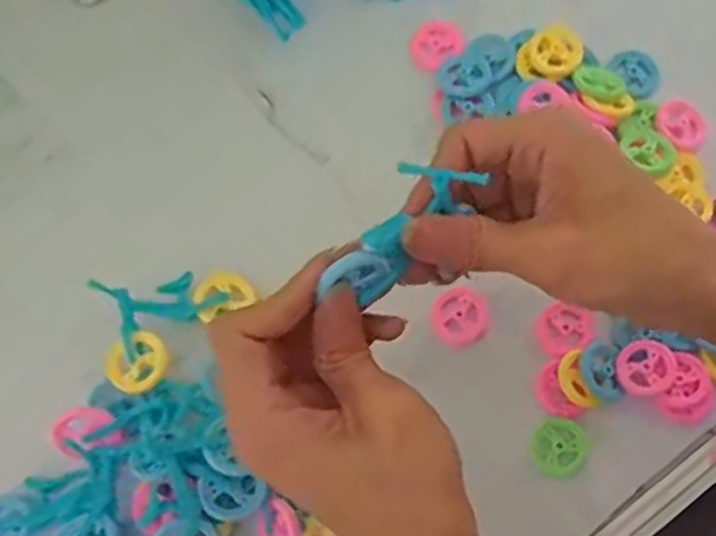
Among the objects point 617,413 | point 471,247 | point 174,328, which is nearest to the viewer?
point 471,247

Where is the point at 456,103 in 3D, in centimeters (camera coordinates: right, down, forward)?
(5.5, -8.8, 38.6)

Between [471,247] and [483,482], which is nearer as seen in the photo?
[471,247]

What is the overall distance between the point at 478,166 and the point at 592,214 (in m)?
0.048

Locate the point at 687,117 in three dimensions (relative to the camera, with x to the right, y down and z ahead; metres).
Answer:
(0.183, -0.084, 0.372)

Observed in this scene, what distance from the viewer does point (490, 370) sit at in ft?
1.130

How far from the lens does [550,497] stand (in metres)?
0.321

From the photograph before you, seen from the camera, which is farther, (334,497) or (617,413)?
(617,413)

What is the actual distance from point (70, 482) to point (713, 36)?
0.422m

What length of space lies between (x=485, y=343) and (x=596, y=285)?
121 mm

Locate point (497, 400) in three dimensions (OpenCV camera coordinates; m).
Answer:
(0.071, 0.068, 0.340)

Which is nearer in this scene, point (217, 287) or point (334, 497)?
point (334, 497)

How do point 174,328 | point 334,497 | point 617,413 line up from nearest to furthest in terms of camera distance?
1. point 334,497
2. point 617,413
3. point 174,328

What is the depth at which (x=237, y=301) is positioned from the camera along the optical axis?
14.33 inches

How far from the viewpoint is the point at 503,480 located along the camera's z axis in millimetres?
328

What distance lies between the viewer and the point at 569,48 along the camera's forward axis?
0.382 m

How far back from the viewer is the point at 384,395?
23.3 centimetres

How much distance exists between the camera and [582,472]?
1.051ft

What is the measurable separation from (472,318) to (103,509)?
0.193m

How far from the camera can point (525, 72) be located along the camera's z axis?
388 millimetres

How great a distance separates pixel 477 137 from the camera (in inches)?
10.02

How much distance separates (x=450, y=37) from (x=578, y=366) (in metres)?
0.202
